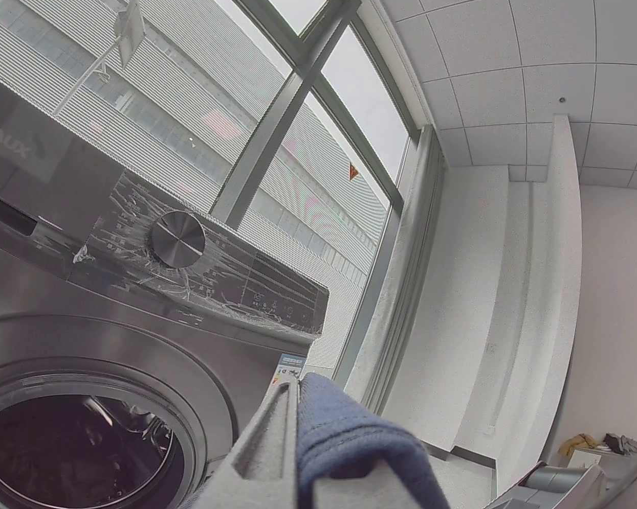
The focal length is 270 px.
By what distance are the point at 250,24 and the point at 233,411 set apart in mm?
1567

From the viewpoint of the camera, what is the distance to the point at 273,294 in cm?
36.2

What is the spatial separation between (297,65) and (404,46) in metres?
1.03

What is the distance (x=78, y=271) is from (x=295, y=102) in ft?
4.05

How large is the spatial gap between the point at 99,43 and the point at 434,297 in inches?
114.12

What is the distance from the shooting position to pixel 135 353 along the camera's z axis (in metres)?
0.24

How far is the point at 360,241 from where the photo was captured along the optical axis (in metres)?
2.03

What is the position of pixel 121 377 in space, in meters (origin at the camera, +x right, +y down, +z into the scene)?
(-0.209, 0.137, 0.228)

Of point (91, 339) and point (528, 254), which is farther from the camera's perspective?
point (528, 254)

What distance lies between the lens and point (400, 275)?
2019 mm

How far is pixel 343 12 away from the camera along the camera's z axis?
4.460ft

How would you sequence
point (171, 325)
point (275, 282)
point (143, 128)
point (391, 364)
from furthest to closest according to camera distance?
point (391, 364)
point (143, 128)
point (275, 282)
point (171, 325)

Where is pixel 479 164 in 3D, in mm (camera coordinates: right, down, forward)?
(1818, -984, 2647)

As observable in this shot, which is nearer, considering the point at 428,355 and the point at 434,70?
the point at 434,70

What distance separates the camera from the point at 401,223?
7.178ft

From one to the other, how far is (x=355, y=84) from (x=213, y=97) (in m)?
1.17

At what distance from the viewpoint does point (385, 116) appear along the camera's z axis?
2.12 m

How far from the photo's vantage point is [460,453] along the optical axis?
198.1 centimetres

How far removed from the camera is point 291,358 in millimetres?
413

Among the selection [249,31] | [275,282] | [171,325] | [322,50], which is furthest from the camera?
[322,50]

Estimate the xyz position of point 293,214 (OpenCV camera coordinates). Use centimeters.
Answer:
(-13.2, -21.3, 141.7)

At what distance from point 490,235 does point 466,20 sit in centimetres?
190.1
